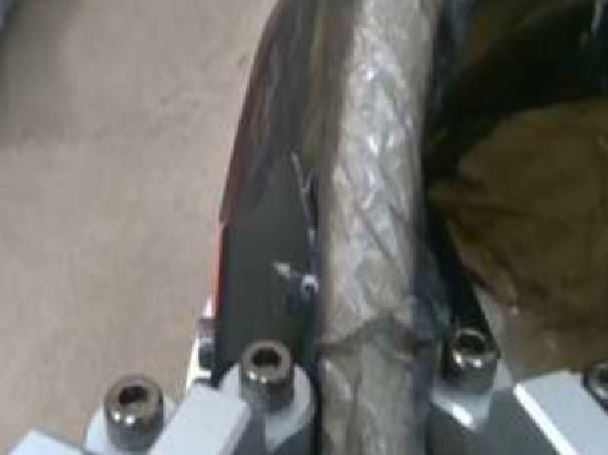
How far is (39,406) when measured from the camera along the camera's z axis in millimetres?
515

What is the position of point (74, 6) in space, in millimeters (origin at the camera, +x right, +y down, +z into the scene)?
(-277, -200, 756)

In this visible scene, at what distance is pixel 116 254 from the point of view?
0.595 metres

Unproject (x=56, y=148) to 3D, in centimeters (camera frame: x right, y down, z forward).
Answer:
(-25.5, -6.0, 64.7)

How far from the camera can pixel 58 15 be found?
74.5cm

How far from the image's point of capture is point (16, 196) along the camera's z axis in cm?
61.2

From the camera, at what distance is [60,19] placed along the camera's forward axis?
743mm

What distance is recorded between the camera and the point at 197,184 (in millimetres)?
644

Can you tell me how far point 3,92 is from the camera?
2.219ft

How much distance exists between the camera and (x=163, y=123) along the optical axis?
67.9cm

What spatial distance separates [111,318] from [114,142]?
0.531 feet

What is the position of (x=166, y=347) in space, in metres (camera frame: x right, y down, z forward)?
(-0.119, 0.078, 0.556)

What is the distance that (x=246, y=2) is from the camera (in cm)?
78.9
